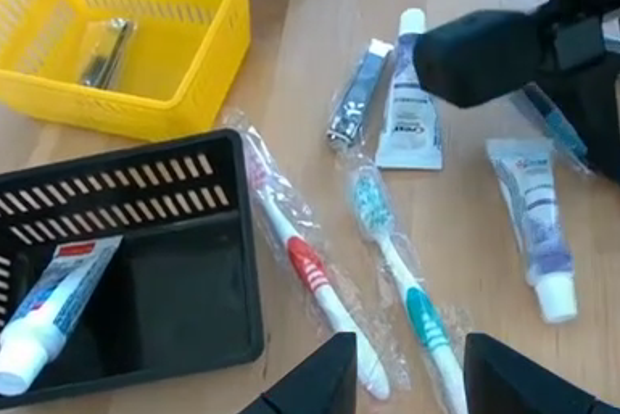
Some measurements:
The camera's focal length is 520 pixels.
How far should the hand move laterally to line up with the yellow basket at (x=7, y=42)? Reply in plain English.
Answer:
About 222 millimeters left.
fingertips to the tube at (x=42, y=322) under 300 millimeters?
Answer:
yes
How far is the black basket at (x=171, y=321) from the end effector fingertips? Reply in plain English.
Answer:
My estimate: 191 millimeters.
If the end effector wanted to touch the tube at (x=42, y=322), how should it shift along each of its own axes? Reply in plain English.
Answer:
It's 146 millimeters left, 43 millimeters down and 101 millimeters forward.
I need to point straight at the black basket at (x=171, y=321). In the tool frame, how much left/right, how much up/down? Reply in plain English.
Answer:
You'd move 108 millimeters left and 63 millimeters down.
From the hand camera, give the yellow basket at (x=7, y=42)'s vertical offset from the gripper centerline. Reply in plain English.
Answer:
Move 75 millimeters up.
